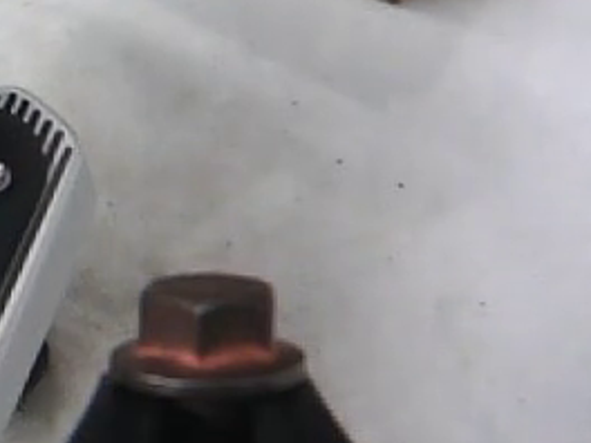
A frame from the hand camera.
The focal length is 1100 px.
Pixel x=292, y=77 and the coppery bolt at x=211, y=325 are 8.6 inches apart.
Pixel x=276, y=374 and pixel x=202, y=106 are 8.7 inches apart.
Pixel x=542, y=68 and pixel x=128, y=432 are 8.9 inches apart.
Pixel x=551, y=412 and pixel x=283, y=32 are 5.0 inches apart.
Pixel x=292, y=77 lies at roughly 12.5 inches from the camera.
